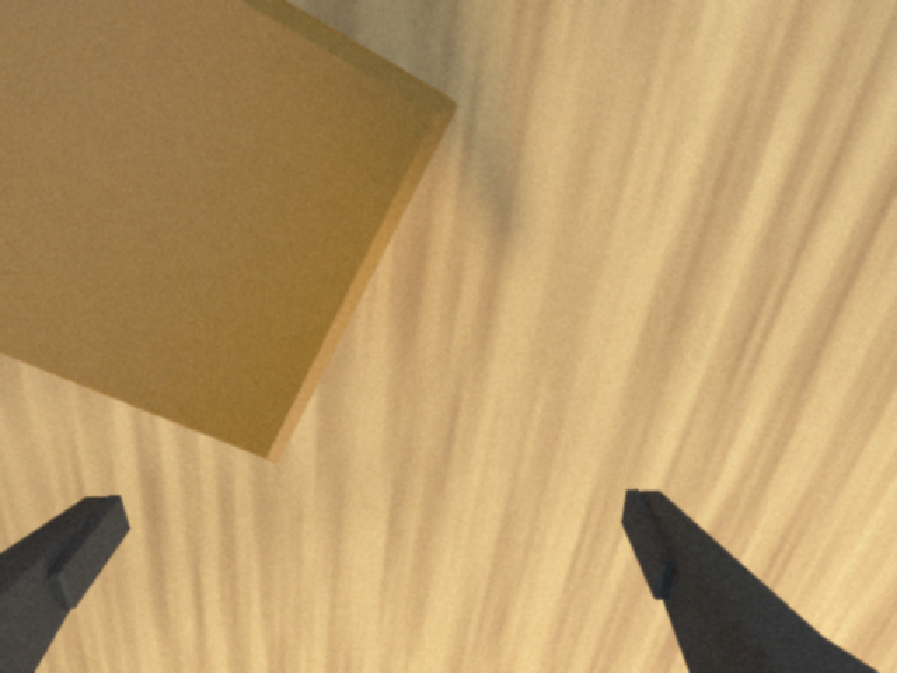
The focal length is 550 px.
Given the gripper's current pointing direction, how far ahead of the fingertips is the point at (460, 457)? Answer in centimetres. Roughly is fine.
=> 2 cm
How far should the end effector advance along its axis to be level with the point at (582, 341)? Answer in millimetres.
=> 23 mm
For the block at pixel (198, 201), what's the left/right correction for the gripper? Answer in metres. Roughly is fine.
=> left: 0.01 m
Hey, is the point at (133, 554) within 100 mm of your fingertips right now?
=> yes
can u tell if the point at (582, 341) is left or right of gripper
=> right
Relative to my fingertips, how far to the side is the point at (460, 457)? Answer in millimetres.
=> right: 15 mm
